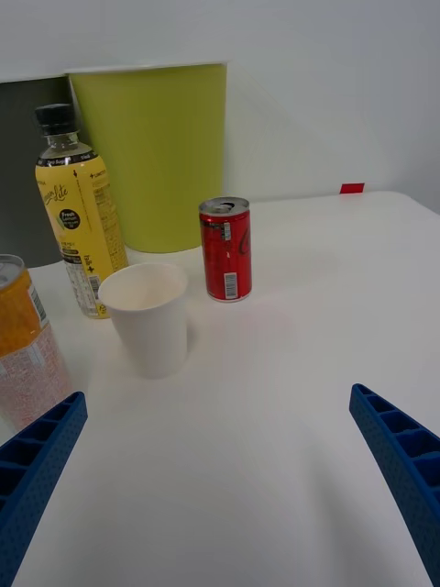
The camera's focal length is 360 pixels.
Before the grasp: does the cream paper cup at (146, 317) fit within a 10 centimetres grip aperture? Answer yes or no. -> yes
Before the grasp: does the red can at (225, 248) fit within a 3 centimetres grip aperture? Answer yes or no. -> no
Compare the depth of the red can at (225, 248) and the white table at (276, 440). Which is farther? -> the red can
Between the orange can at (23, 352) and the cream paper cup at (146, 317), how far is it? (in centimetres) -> 8.3 centimetres
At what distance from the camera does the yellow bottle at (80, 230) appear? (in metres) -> 0.334 metres
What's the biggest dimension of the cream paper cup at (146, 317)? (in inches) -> 3.8 inches
